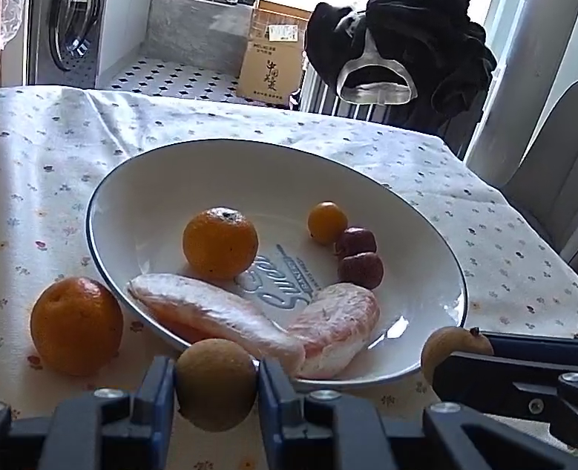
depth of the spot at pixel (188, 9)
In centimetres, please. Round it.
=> Around 264 centimetres
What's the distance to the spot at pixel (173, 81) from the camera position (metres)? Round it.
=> Around 2.53 metres
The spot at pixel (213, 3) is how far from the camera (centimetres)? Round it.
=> Around 261 centimetres
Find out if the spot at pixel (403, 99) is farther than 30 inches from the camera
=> Yes
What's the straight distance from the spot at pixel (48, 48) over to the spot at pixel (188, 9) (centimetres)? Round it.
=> Around 123 centimetres
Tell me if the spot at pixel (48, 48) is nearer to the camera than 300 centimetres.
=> Yes
